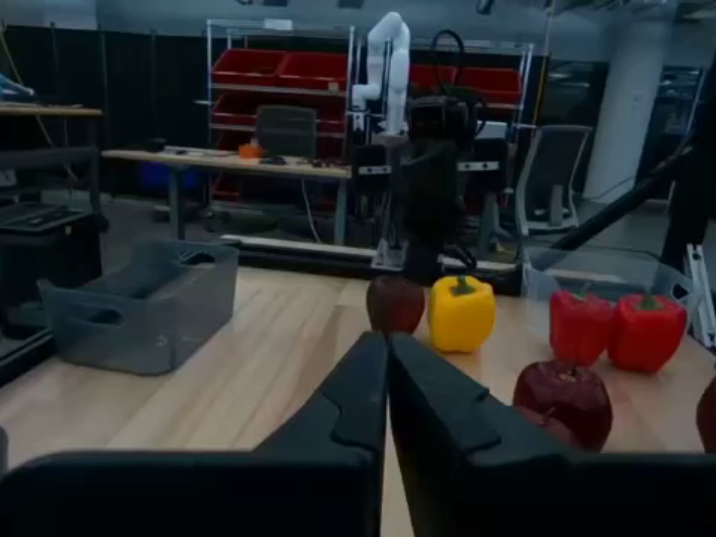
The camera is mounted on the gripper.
By my estimate, point (343, 143) is 3.58 m from the camera.
From the lens, point (573, 357) is about 0.53 m away.
Point (167, 85) lies at roughly 3.80 m from the camera.
In camera coordinates, point (612, 63) has a depth of 4.33 m.
Of point (149, 212) and point (44, 221), the lower depth value goes to point (44, 221).
The Euclidean distance from point (167, 85) to point (612, 63) measures 3.84 m.
A straight line from point (134, 184) to point (343, 143) would be 1.92 m long.
The range from the camera to point (134, 184) is 4.14 m.
